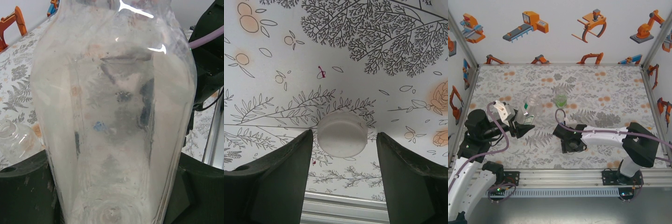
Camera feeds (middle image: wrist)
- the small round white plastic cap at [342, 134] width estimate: 3.9 cm.
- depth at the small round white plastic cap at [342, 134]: 14.1 cm.
